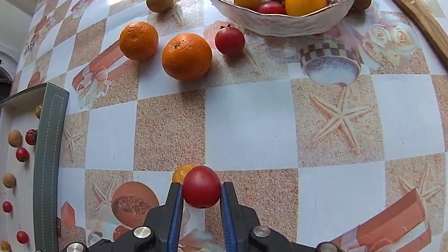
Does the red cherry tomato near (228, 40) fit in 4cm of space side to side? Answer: yes
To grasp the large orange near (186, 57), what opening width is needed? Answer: about 3.7cm
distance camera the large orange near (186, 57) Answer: about 15.0cm
